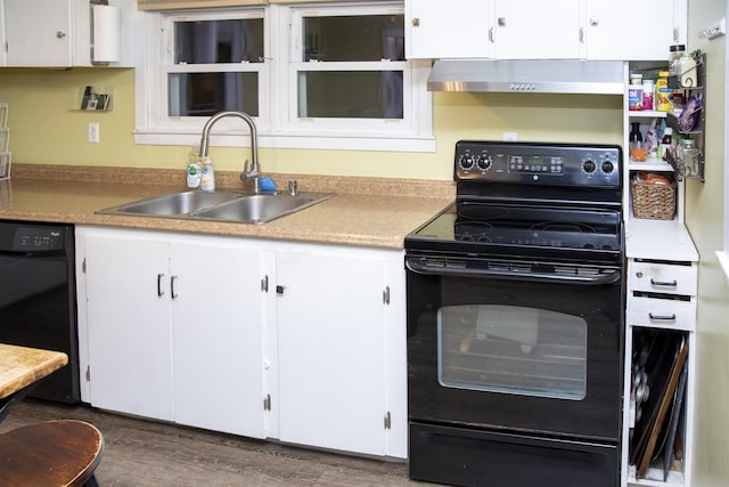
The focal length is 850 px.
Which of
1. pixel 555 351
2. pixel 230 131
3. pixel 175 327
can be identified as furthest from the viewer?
pixel 230 131

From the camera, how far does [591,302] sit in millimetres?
2596

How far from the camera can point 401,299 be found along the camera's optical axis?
9.33ft

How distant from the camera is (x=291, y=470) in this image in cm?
300

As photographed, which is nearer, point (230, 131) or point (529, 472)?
point (529, 472)

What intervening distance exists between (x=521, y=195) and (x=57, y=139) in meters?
2.38

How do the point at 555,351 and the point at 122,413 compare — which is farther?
the point at 122,413

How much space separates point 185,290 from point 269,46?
122cm

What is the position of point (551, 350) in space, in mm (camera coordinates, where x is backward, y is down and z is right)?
(-2674, 337, 590)

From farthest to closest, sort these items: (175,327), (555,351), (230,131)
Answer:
(230,131) > (175,327) > (555,351)

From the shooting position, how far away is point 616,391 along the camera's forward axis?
8.58 feet

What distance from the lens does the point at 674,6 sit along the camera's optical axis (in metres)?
2.83

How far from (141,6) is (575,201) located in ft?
7.04

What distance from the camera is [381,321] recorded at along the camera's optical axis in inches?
113

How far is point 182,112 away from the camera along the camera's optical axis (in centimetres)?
403

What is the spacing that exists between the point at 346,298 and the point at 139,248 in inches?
33.2

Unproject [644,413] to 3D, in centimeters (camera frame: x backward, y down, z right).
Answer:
(-288, 57, 95)

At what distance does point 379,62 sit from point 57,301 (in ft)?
5.38

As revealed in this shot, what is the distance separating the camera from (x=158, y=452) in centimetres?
314

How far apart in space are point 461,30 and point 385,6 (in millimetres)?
602

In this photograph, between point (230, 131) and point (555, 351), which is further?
point (230, 131)

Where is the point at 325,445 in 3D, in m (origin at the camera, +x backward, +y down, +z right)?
(-3.04, 0.72, -0.14)

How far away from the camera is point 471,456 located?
2807 millimetres
